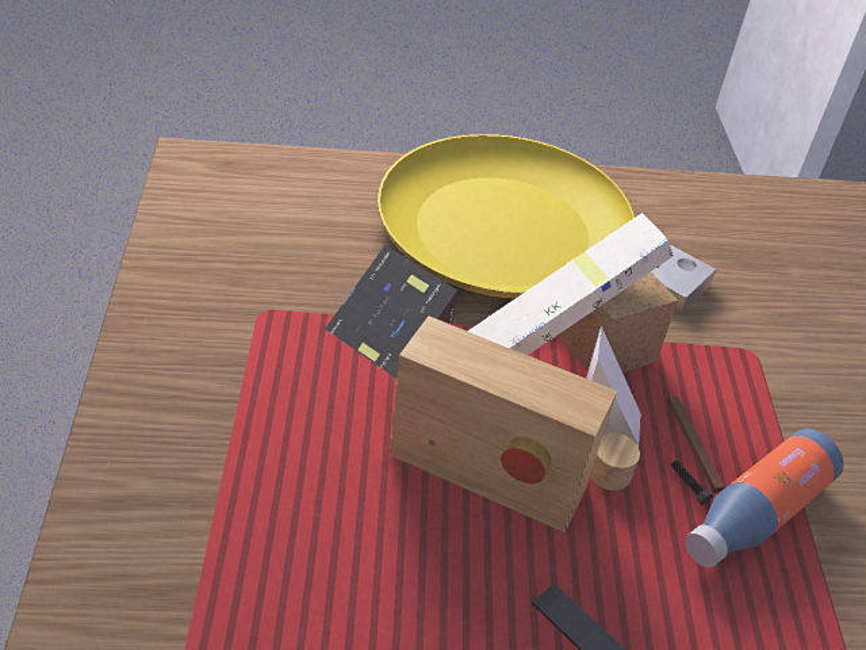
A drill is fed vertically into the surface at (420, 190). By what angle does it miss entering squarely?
around 21 degrees
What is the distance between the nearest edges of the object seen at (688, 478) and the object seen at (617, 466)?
around 3.5 cm
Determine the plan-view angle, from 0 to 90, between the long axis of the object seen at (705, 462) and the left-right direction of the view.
around 78 degrees
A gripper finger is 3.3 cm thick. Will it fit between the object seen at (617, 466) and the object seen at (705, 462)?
yes
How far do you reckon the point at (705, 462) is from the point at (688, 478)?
around 2.9 cm
